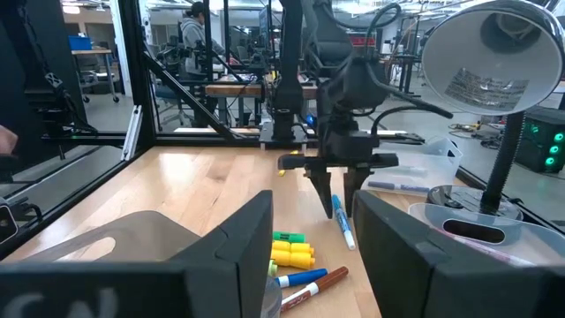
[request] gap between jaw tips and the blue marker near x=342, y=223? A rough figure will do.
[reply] 35cm
